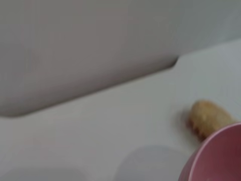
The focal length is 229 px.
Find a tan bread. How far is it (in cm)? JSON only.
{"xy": [206, 117], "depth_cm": 35.0}
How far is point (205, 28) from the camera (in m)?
0.475
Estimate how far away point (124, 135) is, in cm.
34.1
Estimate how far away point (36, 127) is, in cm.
32.4
